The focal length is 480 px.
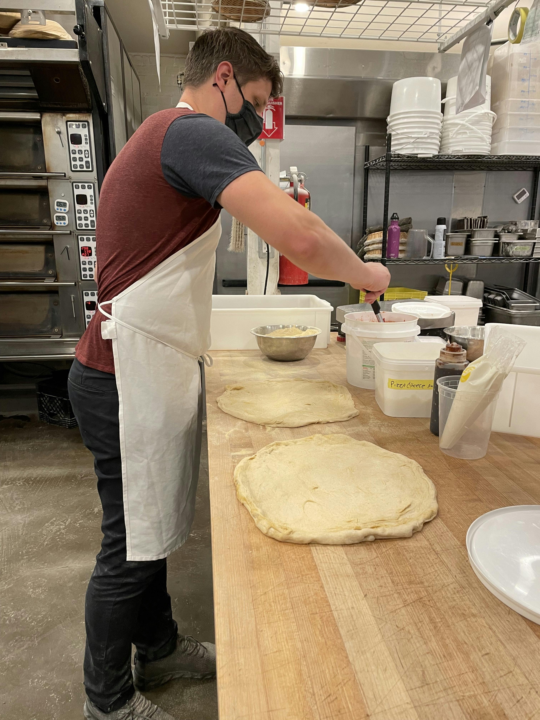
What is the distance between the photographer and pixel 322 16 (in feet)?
9.95

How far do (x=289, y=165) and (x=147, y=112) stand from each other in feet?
4.26

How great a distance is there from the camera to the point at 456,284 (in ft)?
11.9

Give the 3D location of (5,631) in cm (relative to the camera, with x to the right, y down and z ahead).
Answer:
(-91, 93, 163)

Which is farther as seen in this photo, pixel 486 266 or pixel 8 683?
pixel 486 266

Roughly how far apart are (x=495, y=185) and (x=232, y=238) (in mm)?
2589

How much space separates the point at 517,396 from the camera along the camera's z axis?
110 cm

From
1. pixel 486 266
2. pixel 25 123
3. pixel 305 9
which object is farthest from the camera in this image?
pixel 486 266

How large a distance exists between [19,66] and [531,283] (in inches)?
154

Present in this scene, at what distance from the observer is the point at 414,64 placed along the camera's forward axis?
356 centimetres

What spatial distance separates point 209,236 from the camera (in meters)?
1.09

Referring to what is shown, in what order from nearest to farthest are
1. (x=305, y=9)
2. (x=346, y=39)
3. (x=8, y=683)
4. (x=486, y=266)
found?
1. (x=8, y=683)
2. (x=305, y=9)
3. (x=346, y=39)
4. (x=486, y=266)

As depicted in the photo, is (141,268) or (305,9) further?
(305,9)

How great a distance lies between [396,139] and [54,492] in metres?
3.07

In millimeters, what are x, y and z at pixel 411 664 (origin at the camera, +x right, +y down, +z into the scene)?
(158, 340, 532)

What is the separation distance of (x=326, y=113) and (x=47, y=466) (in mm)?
3150

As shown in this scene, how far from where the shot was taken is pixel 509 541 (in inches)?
27.7

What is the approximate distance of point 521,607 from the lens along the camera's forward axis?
1.92 feet

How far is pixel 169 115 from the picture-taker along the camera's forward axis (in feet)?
3.11

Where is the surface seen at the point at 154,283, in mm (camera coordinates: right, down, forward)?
(-256, -170, 1056)

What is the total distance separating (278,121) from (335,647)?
2.50 m

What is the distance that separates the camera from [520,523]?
739 millimetres

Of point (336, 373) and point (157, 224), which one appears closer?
point (157, 224)
